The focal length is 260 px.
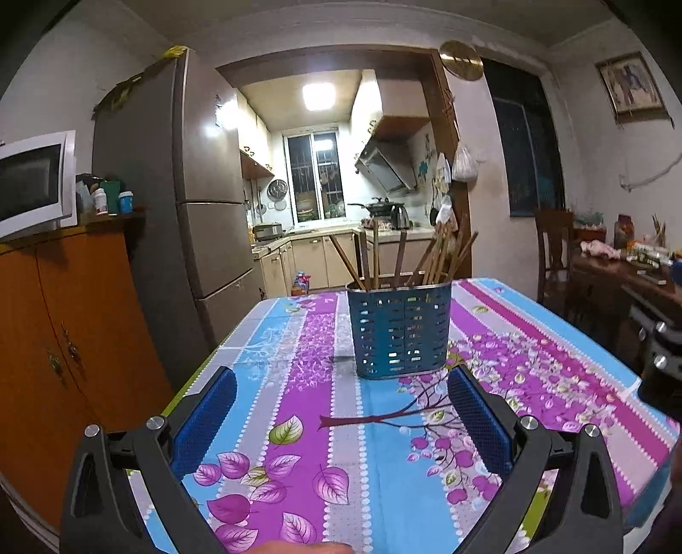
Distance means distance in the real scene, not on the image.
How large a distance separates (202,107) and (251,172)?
2.156 metres

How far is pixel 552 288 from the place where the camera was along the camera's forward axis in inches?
59.83

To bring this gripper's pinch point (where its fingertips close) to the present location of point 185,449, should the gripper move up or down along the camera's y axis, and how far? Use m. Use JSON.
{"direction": "down", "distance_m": 0.017}

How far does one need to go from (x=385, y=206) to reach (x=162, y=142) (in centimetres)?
189.4

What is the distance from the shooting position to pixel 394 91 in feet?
4.829

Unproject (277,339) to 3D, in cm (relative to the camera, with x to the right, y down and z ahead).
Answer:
(-13.5, 10.7, 54.9)

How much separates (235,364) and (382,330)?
29.2cm

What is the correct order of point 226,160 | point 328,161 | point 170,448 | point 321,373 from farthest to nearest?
point 328,161
point 226,160
point 321,373
point 170,448

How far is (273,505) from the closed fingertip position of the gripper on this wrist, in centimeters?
19.6

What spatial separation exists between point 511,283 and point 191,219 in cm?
194.2

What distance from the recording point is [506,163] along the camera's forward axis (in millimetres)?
1422

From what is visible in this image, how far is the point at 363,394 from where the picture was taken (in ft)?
1.150

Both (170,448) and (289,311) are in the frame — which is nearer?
(170,448)

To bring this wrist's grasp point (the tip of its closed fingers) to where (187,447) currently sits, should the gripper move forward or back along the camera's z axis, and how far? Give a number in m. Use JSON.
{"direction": "back", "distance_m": 0.066}

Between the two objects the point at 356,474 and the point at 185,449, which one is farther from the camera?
the point at 356,474

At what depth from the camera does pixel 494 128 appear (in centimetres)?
130.9

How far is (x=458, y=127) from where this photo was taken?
1.299 meters

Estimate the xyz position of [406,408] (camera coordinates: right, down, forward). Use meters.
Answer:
(0.085, 0.154, 0.310)

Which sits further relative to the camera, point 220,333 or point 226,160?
point 226,160

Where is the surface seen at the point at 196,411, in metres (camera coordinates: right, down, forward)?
(-0.051, 0.043, 0.077)

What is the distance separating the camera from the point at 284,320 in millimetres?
649

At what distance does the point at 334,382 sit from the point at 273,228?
9.293 ft

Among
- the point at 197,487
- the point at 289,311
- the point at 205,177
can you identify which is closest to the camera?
the point at 197,487

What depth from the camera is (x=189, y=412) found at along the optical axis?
7.4 cm

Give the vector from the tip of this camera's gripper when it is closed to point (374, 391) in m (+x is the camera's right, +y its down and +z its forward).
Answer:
(0.049, 0.109, 0.222)

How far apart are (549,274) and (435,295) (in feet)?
6.300

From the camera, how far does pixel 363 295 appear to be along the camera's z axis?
34.6 cm
